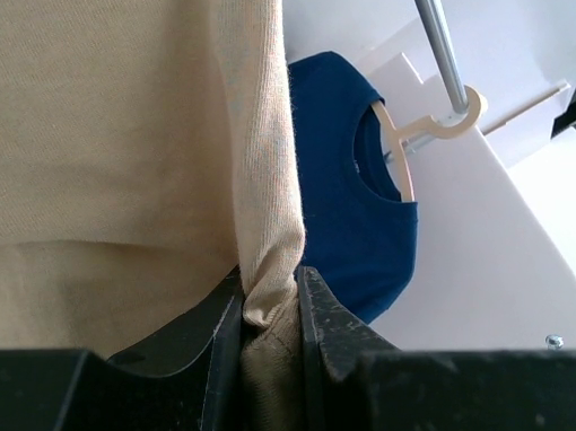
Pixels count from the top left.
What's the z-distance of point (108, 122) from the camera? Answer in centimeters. 14.7 cm
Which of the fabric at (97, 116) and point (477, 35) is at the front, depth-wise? the fabric at (97, 116)
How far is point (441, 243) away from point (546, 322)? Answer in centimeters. 19.9 cm
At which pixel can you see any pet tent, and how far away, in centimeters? This photo doesn't show any pet tent.
